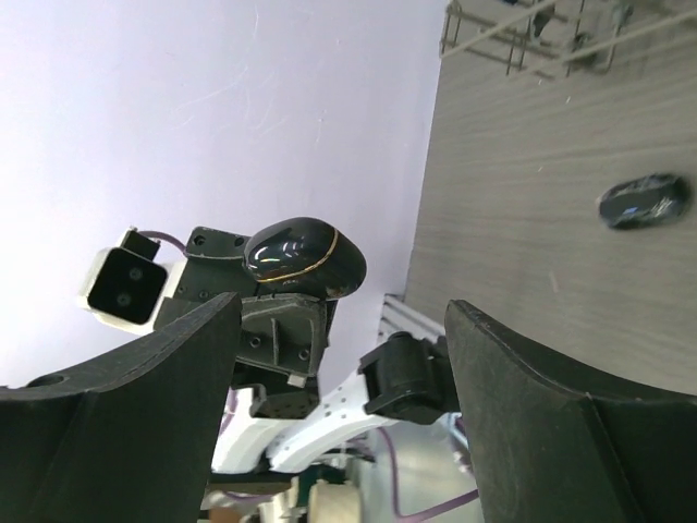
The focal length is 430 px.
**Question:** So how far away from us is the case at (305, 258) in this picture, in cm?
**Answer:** 16.9 cm.

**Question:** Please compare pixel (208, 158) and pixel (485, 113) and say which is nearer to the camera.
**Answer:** Pixel (485, 113).

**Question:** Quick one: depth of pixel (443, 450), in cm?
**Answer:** 58.1 cm.

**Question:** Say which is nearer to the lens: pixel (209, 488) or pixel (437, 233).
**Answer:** Pixel (209, 488).

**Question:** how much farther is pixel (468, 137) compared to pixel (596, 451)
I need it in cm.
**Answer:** 53.4 cm.

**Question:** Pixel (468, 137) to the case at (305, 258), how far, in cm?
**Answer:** 49.4 cm.

